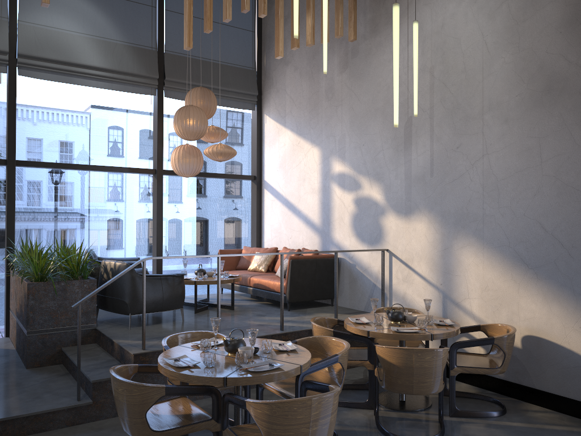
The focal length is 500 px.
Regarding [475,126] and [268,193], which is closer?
[475,126]

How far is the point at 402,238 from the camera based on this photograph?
6195 mm

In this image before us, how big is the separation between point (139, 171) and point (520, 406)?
6.01 meters

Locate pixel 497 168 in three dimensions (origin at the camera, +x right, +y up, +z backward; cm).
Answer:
(211, 51, -512)

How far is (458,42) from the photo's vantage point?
18.2 ft

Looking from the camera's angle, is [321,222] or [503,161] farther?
[321,222]

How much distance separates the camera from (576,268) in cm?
448

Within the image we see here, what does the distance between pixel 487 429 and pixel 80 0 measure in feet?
24.7

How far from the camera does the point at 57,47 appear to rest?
7128mm

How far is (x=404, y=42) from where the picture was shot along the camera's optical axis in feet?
20.3

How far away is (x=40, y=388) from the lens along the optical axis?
466 centimetres

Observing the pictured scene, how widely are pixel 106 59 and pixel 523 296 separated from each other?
254 inches

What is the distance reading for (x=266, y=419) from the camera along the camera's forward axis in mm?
2715

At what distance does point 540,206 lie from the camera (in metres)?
4.75

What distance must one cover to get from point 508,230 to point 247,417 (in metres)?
3.08

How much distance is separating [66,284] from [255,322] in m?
2.13

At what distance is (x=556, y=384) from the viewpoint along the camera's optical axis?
4607 mm

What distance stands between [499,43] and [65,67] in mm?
5731

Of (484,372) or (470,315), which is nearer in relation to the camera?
(484,372)

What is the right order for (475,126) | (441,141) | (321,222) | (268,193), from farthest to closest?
(268,193), (321,222), (441,141), (475,126)

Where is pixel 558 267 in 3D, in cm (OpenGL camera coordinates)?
(245, -45, -461)

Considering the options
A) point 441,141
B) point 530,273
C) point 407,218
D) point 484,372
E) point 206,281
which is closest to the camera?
point 484,372

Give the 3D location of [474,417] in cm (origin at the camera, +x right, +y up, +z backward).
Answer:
(162, -176, -443)
